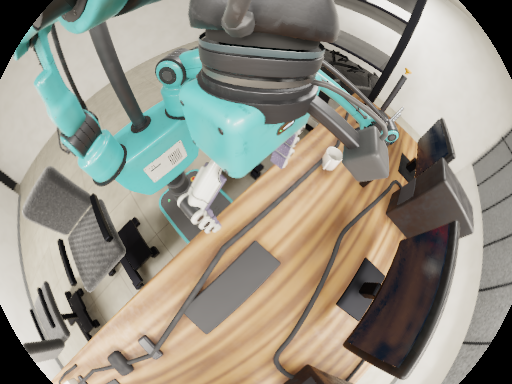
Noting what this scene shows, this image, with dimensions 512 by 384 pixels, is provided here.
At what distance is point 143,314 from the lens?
0.461 m

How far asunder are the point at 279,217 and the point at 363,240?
43.3 centimetres

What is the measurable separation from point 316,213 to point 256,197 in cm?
27.5

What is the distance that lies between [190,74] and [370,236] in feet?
3.234

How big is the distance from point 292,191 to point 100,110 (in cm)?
386.8

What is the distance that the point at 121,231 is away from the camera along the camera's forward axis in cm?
116.4

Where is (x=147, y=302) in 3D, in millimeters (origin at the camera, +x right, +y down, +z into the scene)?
(-449, 458, 489)

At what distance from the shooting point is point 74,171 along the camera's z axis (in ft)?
4.846

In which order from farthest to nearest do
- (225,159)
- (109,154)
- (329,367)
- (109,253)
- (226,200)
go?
1. (226,200)
2. (109,253)
3. (329,367)
4. (109,154)
5. (225,159)

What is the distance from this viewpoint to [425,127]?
2221 mm

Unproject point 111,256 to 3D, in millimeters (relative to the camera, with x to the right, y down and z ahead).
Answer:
(-871, 389, 697)

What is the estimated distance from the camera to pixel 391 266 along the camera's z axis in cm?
48.4

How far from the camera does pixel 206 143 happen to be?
0.092 m

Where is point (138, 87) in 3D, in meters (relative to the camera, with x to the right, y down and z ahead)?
(-2.322, -2.065, 2.300)

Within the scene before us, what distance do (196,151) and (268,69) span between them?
28.09 inches

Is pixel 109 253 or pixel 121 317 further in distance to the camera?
pixel 109 253

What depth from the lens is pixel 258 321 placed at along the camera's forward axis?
0.509 m

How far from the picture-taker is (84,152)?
275mm

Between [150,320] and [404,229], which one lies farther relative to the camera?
[404,229]

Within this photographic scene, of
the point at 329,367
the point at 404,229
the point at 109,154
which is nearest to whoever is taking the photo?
the point at 109,154

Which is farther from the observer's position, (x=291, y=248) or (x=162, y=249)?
(x=162, y=249)

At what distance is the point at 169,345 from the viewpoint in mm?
419

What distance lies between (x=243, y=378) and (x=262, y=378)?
7.9cm
